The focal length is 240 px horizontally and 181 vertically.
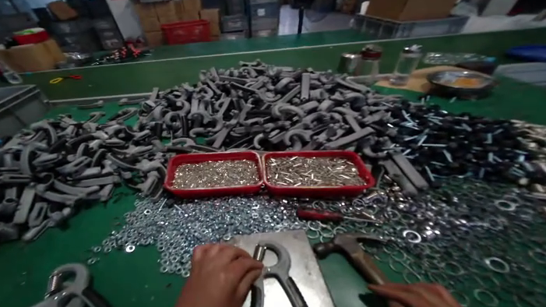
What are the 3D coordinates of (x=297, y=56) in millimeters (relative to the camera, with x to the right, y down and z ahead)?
(150, -819, 1494)

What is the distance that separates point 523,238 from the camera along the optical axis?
0.500m

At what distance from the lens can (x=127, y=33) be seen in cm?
345.0

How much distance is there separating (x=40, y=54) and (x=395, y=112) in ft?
6.432

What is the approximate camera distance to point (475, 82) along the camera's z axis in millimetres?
915

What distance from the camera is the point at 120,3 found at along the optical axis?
3.026 metres

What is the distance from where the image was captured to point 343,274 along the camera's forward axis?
0.431 metres

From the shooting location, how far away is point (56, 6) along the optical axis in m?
2.698

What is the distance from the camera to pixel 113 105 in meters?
0.879

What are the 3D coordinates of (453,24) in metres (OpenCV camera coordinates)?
(1.061, -1.044, 1.565)

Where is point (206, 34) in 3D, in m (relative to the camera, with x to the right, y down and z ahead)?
(-0.978, -2.341, 3.215)

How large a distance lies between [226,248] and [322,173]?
271 mm

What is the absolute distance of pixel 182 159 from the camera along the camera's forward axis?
1.761 feet

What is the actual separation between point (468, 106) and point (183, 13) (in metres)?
3.901

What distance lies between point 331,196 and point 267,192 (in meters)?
0.124

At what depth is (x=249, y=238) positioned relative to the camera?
0.448 m

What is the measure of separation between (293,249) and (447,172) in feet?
1.288
